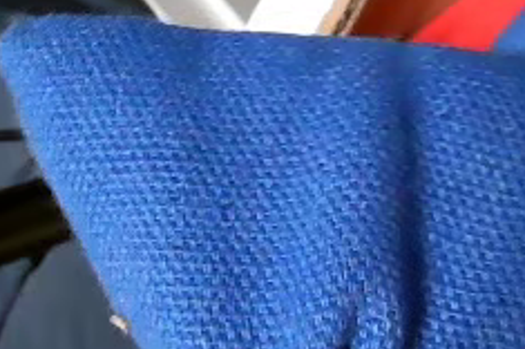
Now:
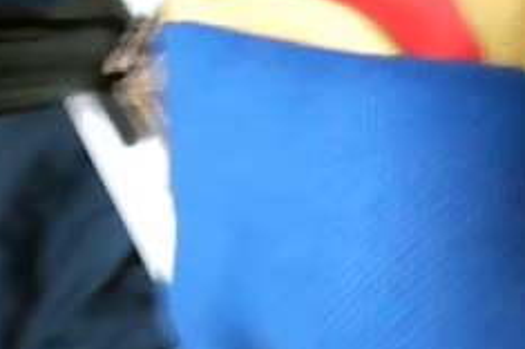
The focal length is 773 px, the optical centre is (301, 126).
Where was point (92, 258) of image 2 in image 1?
hidden
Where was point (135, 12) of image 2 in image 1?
hidden
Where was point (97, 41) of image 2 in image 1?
hidden
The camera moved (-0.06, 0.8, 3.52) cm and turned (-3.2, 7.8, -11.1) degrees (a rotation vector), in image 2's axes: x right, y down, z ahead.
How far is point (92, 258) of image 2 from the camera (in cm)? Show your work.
Same point in image 1: hidden, so can't triangulate
Depth ≈ 42.6 cm
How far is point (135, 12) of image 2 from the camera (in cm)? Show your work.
Same point in image 1: hidden, so can't triangulate
Depth ≈ 26.0 cm
